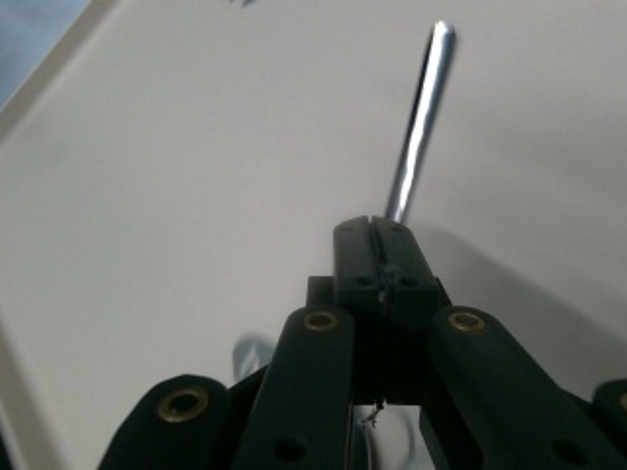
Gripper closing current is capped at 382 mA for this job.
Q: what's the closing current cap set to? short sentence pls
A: The closing current is capped at 382 mA.
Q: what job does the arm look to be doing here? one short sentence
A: It seems to be picking up or placing a slim metal item.
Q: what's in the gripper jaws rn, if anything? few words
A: A thin, shiny metal rod-like piece
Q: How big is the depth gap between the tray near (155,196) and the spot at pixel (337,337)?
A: 13.1 cm
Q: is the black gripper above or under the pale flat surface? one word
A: Above
